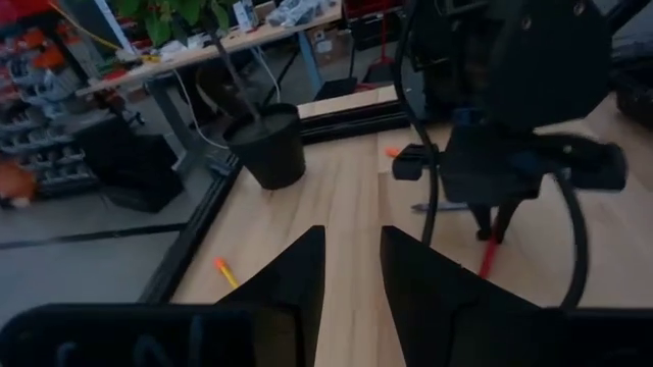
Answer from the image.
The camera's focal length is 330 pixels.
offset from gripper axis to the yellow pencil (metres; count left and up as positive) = [+0.144, -0.174]
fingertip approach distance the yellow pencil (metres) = 0.252
